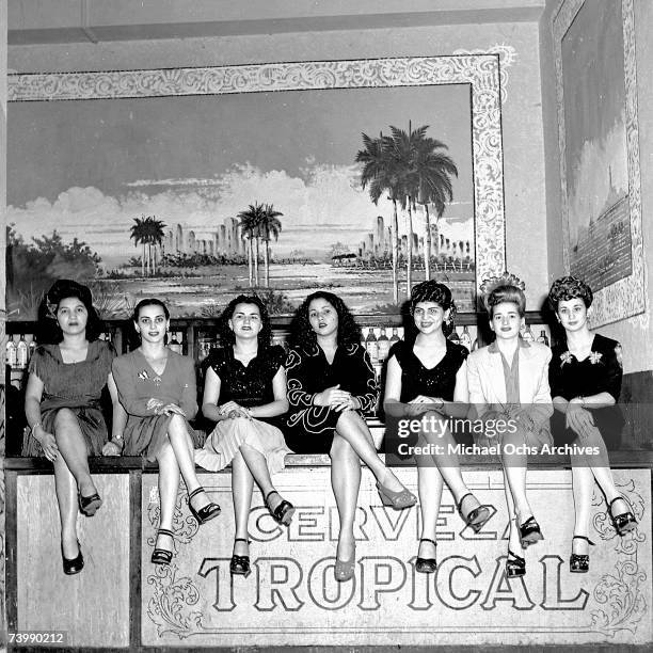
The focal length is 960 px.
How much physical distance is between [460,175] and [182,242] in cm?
194

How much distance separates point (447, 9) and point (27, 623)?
4.48 m

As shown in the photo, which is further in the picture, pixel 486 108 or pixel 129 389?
pixel 486 108

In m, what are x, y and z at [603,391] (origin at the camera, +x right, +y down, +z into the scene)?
(1.24, 0.29, 4.33)

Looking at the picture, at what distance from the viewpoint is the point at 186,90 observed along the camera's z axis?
21.9 ft

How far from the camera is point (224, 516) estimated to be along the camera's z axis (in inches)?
169

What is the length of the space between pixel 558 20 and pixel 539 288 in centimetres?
170

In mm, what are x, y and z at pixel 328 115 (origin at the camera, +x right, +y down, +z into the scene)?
(11, -1437, 6582)

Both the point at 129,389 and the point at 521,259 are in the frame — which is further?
the point at 521,259

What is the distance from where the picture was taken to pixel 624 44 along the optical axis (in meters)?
4.61

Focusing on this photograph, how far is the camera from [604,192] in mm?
5020

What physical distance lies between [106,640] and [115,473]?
0.72 meters

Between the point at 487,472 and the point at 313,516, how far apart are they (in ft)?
2.61

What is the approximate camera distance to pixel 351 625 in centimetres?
425

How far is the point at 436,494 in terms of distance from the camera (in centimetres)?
414

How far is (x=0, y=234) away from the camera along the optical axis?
3.79 meters

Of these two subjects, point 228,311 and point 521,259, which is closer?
point 228,311

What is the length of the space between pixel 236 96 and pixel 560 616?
4094mm

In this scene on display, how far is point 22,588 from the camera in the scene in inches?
169

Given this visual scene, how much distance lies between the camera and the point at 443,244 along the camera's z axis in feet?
21.3

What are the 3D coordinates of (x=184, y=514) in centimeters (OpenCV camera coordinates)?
(-63, 84, 428)
